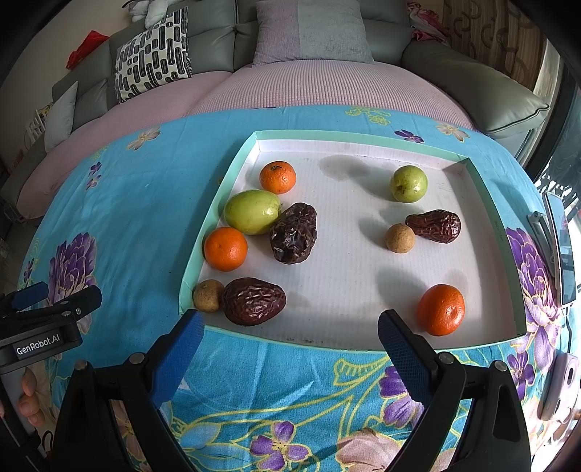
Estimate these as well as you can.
Query: On a slide of this picture viewed from its printed side, which way from the orange seen at (440,307) is the wrinkled brown date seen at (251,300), left or right?
Result: left
Query: To shift a digital zoom from framing the orange seen at (440,307) to framing the wrinkled brown date, which horizontal direction must the view pan in the image, left or right?
Result: left
